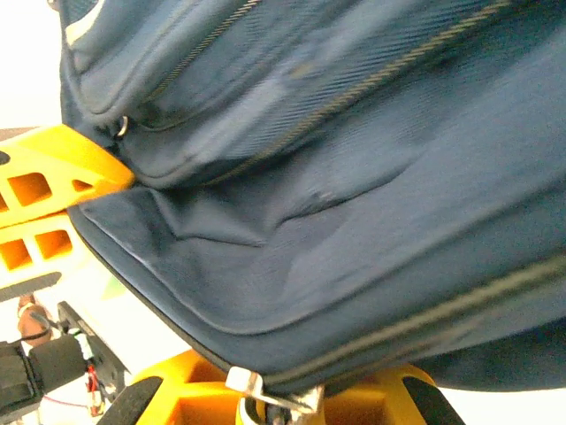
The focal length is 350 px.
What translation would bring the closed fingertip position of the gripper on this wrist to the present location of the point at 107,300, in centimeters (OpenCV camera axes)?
(-21.3, 7.6, 33.0)

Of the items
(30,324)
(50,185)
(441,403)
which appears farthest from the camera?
(30,324)

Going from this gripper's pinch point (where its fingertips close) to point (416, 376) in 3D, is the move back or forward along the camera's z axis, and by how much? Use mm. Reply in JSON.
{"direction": "back", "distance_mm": 31}

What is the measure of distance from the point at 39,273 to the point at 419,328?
126 millimetres

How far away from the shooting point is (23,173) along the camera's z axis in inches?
4.39

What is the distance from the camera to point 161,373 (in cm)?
6.5

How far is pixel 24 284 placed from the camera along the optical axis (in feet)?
0.401

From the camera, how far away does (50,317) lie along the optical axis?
582 millimetres

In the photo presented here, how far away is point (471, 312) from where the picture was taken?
0.063m

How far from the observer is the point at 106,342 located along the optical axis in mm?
452

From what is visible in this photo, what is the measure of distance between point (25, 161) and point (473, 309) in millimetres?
131

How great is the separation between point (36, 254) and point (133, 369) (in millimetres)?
345

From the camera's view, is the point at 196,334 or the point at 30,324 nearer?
the point at 196,334

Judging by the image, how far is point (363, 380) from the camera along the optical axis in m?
0.063

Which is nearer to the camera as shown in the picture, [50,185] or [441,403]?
[441,403]

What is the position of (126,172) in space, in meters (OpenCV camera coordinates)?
(-0.059, -0.015, 0.133)

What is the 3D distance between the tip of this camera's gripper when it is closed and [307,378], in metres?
0.034

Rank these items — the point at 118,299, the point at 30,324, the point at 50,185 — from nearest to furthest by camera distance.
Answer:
the point at 50,185 < the point at 118,299 < the point at 30,324

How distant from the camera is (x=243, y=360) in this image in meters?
0.067

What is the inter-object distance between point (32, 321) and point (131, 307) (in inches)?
13.01

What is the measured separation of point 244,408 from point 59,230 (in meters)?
0.108

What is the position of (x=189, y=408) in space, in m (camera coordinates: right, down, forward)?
(-0.016, 0.034, 0.060)

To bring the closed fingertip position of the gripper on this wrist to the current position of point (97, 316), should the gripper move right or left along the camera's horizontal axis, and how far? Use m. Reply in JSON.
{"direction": "left", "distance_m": 0.242}

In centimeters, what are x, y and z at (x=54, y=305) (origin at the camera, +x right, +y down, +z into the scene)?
(-37.3, 15.6, 56.9)

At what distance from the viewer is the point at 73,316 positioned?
50.9 centimetres

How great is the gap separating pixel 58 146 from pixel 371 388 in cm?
12.2
